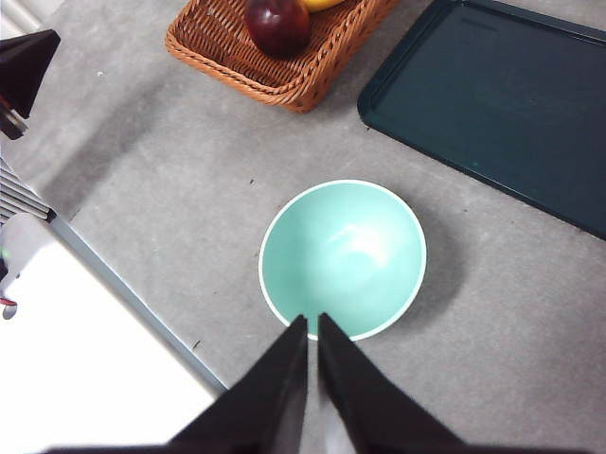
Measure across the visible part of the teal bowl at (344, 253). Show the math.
Physical size ~ 12.1 cm
Opposite edges: (260, 255), (425, 263)
Size in the image = sqrt((425 - 260)**2 + (263 - 255)**2) = 165 px
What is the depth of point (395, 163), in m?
0.374
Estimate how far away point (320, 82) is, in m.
0.397
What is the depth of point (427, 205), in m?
0.351
